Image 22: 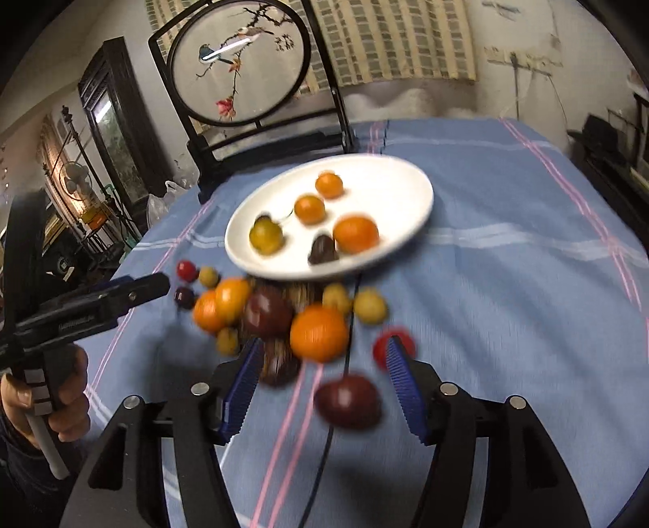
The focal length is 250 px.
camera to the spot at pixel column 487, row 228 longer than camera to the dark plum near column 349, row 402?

Yes.

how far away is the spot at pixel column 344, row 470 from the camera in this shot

About 12.3 cm.

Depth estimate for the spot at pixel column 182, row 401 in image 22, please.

About 6.3 cm.

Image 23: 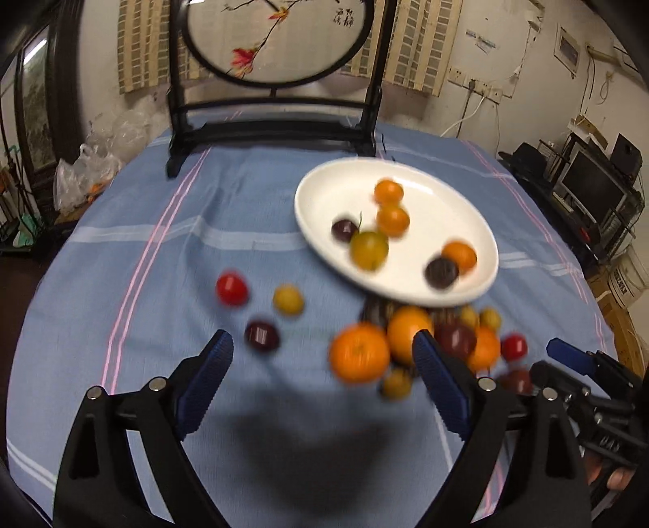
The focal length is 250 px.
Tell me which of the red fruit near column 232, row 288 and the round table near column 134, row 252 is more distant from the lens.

The round table.

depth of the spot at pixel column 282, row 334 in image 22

About 18.0 cm.

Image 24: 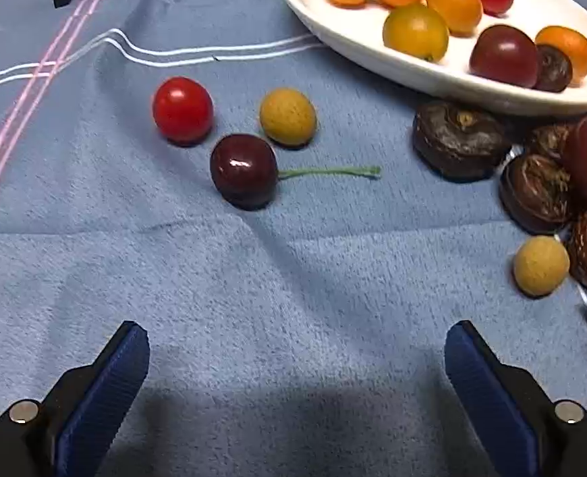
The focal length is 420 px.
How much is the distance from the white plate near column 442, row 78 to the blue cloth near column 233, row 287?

About 12.7 cm.

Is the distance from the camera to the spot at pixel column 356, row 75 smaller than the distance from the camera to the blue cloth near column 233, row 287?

No.

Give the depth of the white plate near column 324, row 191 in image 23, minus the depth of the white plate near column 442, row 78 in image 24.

14.3 cm.

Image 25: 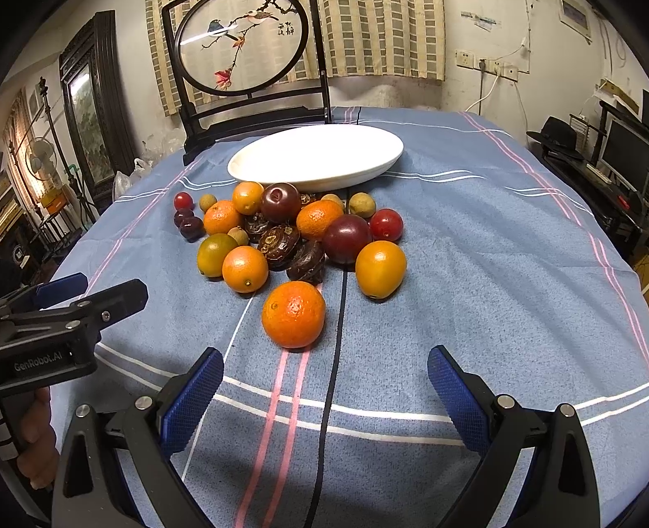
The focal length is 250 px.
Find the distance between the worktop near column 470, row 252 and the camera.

About 19.5 cm.

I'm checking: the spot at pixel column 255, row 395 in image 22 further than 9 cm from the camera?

Yes.

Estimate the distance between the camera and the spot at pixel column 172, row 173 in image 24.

About 17.0 cm.

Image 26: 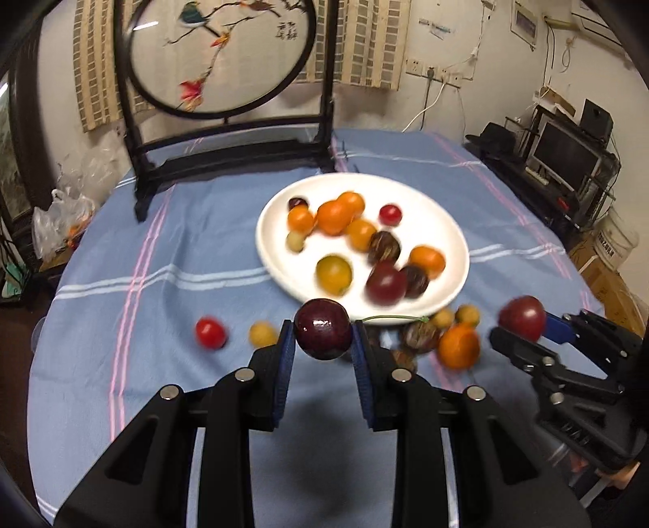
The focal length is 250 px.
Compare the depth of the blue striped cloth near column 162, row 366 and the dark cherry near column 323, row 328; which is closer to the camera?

The dark cherry.

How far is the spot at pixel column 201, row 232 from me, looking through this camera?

About 31.2 cm.

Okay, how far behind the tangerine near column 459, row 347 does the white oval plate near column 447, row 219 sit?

About 12.3 cm.

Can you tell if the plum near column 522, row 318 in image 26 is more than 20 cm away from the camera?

No.

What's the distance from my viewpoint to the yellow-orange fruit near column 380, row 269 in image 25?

About 16.6 cm.

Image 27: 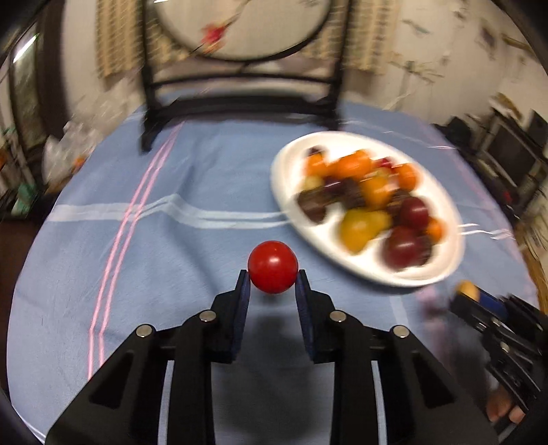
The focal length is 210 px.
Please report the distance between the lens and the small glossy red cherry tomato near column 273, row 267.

About 10.7 cm.

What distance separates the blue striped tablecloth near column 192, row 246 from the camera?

About 18.7 cm.

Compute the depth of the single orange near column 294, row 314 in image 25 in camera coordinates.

About 14.3 cm.

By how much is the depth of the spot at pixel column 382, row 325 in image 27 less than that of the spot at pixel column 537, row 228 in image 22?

5.0 cm.

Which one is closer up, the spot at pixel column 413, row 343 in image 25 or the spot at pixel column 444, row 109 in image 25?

The spot at pixel column 413, row 343 in image 25.

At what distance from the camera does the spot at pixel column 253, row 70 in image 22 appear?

About 33.7 cm.

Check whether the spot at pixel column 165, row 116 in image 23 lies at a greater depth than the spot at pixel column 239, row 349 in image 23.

Yes.

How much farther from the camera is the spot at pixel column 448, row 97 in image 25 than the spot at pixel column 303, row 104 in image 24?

72.0 cm.

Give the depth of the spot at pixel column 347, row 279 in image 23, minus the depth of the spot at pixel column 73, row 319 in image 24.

10.3 cm.

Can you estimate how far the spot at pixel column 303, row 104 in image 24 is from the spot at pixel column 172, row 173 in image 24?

About 6.6 cm.

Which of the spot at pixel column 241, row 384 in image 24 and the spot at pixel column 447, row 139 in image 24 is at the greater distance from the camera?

The spot at pixel column 447, row 139 in image 24.

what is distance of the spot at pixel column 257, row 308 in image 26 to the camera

About 24.3 cm.

